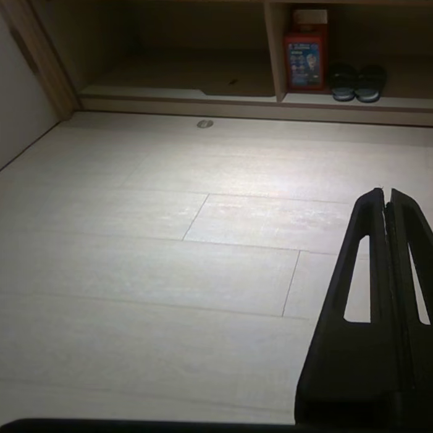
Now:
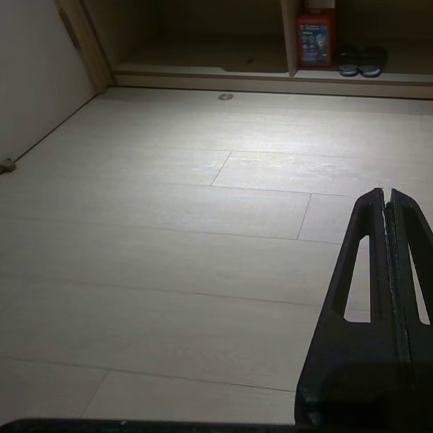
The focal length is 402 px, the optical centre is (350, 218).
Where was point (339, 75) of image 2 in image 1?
[332, 99]
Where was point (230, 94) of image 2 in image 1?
[210, 121]
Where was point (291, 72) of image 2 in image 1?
[278, 96]
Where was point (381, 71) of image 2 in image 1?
[380, 95]
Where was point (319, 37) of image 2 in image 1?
[310, 58]
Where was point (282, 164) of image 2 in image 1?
[266, 211]
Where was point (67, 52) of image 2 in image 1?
[21, 76]
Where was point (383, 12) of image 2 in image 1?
[382, 25]
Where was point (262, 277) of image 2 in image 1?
[237, 370]
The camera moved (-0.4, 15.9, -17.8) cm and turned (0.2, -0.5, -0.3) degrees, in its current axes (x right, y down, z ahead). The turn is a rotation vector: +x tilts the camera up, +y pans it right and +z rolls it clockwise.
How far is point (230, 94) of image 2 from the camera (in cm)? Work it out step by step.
Same point in image 1: (210, 121)
Lens distortion: small
Corrected for the turn = (210, 121) rotated by (-0.2, 0.5, 0.3) degrees = (215, 122)
Parallax in y = 122 - 94 = 28 px
Pixels from centre = 122 - 218 = -96 px
Depth = (focal length × move down - pixels from centre × move ahead) / parallax = (402 × 15.9 - (-96) × (-17.8)) / 28 = (6391.8 - 1708.8) / 28 = 4683 / 28 = 167.2 cm
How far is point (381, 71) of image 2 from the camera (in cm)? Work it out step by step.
Same point in image 1: (380, 95)
Lens distortion: small
Corrected for the turn = (380, 95) rotated by (-0.2, 0.5, 0.3) degrees = (384, 97)
Parallax in y = 97 - 71 = 26 px
Pixels from centre = 97 - 218 = -121 px
Depth = (focal length × move down - pixels from centre × move ahead) / parallax = (402 × 15.9 - (-121) × (-17.8)) / 26 = (6391.8 - 2153.8) / 26 = 4238 / 26 = 163.0 cm
